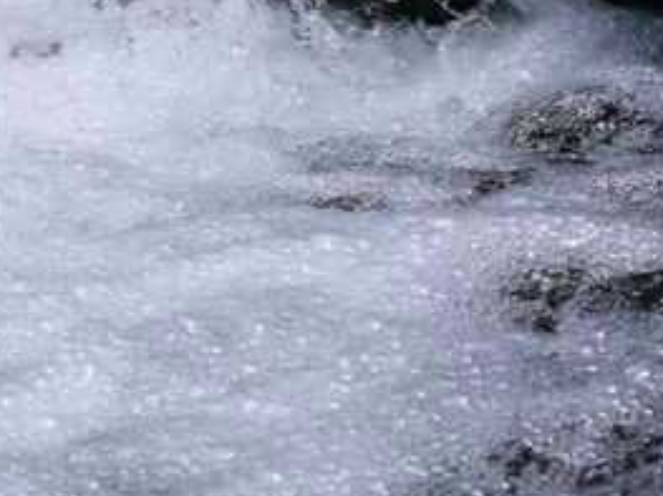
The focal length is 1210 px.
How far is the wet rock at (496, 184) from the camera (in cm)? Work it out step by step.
Opposite edges: (471, 180), (529, 176)
Actual size: about 17.9 cm
Apparent size = sqrt((529 - 471)^2 + (180 - 176)^2) = 58 px
Distance from the camera = focal length * actual size / apparent size = 1210 * 17.9 / 58 = 373.4 cm
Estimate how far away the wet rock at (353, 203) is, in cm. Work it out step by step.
Opposite edges: (310, 202), (387, 202)
Actual size: about 23.2 cm
Apparent size = 387 - 310 = 77 px
Distance from the camera = focal length * actual size / apparent size = 1210 * 23.2 / 77 = 364.6 cm
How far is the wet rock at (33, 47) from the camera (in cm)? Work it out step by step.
Opposite edges: (10, 48), (62, 48)
Actual size: about 19.5 cm
Apparent size = 62 - 10 = 52 px
Distance from the camera = focal length * actual size / apparent size = 1210 * 19.5 / 52 = 453.8 cm
